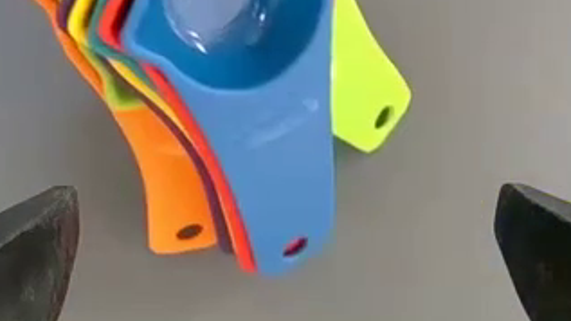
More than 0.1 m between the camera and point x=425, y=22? Yes
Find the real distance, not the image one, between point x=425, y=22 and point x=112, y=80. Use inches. ~5.4 in
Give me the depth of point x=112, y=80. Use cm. ~15.0 cm
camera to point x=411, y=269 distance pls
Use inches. ~9.0 in
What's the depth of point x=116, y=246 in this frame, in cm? ~21.5 cm
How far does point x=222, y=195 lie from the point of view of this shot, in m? ~0.167 m
